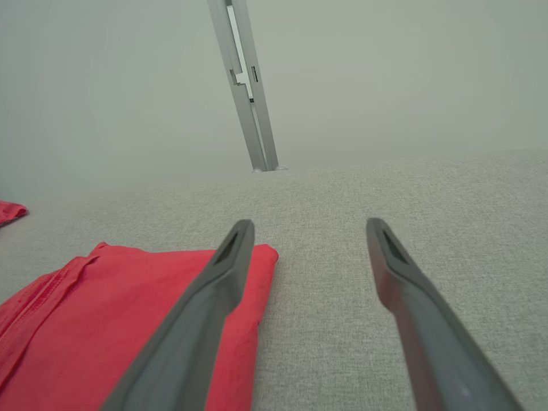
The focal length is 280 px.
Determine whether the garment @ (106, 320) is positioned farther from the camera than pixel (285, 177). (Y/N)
N
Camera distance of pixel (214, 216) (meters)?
Somewhere near 0.367 m.
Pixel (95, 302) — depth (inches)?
The depth is 8.9 in.
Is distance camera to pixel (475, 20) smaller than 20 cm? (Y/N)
N
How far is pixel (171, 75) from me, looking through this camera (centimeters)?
Roughly 72.5 cm.
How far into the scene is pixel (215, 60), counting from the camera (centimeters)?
68.8 cm or so.
